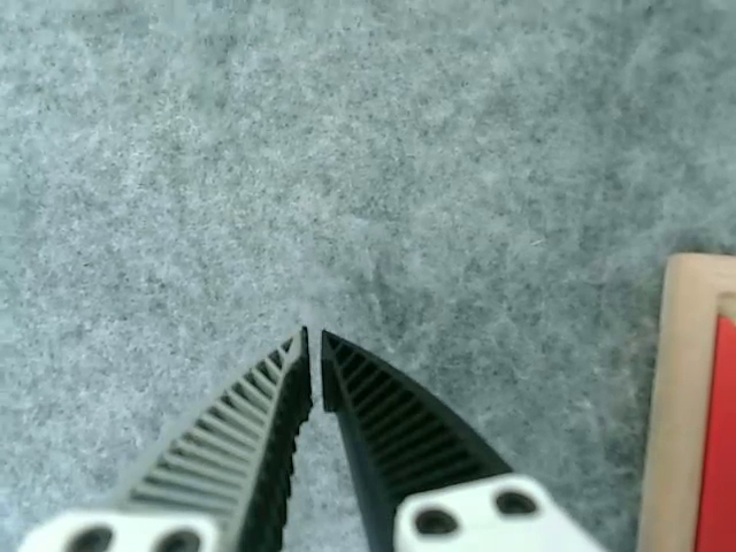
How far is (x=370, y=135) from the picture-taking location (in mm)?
168

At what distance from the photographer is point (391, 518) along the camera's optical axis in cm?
7.8

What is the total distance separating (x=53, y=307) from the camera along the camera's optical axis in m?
0.183

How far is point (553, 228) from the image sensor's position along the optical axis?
161 mm

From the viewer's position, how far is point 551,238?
0.161m

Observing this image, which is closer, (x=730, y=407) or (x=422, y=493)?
(x=422, y=493)

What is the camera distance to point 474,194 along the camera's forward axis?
0.164 meters

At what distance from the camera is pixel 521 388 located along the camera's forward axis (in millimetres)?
161

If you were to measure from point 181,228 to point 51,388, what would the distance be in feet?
0.239

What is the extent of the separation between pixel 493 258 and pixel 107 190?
135mm

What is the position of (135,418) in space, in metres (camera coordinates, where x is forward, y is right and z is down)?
(0.178, -0.080, 0.047)

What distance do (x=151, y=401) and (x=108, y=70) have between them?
117 mm

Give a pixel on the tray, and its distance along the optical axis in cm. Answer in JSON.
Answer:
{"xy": [684, 381], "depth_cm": 14.4}

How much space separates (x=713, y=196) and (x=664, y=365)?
0.052 m

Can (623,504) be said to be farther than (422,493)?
Yes

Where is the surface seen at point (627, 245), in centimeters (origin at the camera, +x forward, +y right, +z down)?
(15.7, 7.8, -1.1)

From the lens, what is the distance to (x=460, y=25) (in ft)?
0.541

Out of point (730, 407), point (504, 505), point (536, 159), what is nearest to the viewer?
point (504, 505)
